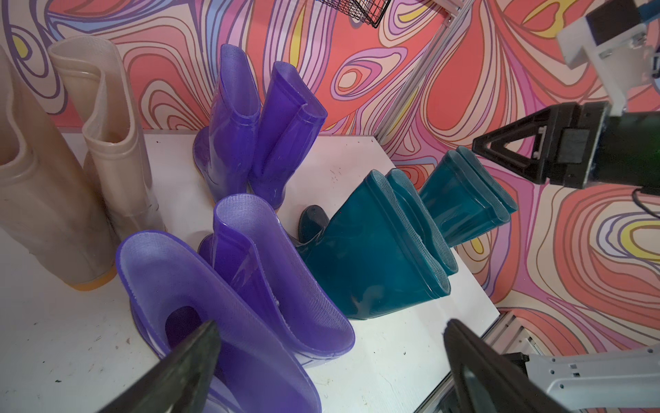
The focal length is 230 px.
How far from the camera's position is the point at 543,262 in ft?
2.004

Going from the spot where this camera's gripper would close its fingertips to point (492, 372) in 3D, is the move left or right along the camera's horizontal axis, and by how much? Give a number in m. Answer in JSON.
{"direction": "right", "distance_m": 0.048}

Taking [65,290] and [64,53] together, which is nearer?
[64,53]

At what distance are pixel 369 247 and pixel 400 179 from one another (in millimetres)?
100

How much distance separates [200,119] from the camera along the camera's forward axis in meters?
0.604

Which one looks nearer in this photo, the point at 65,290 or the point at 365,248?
the point at 365,248

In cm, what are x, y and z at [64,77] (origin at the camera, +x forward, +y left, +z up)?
(23.2, 26.9, 11.9)

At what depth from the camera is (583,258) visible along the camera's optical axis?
21.51 inches

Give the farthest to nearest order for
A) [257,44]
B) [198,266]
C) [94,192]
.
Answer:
[257,44]
[94,192]
[198,266]

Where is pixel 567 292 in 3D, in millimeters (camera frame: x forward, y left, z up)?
(580, -596, -211)

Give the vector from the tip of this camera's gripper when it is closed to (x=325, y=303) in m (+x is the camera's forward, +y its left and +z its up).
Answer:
(0.107, 0.005, -0.032)

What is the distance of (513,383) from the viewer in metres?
0.063

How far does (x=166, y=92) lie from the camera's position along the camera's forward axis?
0.524 m

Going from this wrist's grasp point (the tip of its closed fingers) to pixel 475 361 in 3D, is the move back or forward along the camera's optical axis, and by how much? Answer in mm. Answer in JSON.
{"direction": "back", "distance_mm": 19}

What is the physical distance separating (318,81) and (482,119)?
499 millimetres

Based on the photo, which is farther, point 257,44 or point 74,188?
point 257,44

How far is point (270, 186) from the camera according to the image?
1.537ft

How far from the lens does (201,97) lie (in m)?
0.567

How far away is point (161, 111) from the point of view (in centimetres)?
54.6

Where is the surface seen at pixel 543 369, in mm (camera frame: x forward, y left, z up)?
(362, -334, -245)

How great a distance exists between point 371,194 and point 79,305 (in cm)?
43.4

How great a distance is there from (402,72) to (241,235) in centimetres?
82.8

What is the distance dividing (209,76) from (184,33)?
89 mm

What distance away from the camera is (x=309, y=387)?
5.44 inches

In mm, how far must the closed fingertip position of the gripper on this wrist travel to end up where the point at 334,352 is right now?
96

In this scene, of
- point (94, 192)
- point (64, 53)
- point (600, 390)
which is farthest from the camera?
point (600, 390)

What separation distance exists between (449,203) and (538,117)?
24.9cm
